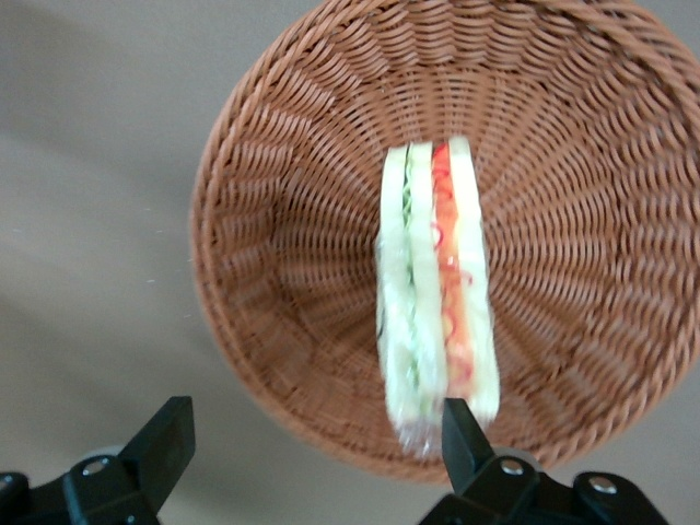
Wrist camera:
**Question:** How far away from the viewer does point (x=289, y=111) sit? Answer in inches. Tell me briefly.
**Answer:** The camera is 9.3 inches from point (x=289, y=111).

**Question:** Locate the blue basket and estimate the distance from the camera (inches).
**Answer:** I don't see the blue basket anywhere in the frame.

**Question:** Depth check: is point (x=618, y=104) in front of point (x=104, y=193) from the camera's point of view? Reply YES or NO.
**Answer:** YES.

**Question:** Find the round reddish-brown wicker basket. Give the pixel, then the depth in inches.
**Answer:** (x=295, y=252), 11.0 inches

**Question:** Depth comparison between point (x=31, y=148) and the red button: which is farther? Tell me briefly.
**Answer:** I can't spot any red button.

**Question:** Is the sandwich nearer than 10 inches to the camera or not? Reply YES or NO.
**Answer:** YES.

